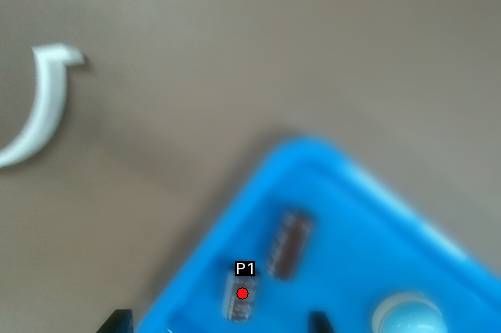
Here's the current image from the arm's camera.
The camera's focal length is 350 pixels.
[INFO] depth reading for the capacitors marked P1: 310mm
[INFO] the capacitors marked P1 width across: 28mm
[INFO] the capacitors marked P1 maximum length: 53mm
